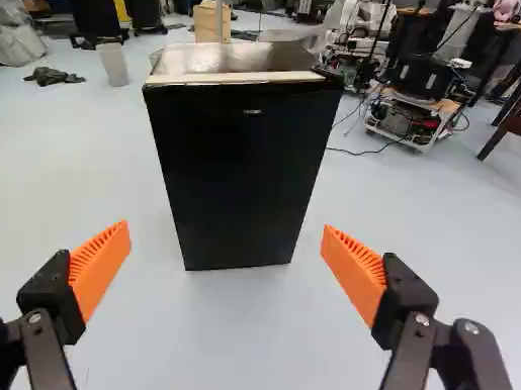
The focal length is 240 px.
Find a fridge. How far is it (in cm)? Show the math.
Pixel: (244, 167)
Edges: (158, 158), (325, 149)
Size in the image = sqrt((325 - 158)**2 + (158 - 149)**2) = 167 px
Real size ~ 45.7 cm
Depth = focal length * real size / size in the image = 240 * 45.7 / 167 = 65.7 cm
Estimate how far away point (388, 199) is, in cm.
135.4
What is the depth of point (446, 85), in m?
1.355
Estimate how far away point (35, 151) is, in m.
1.745
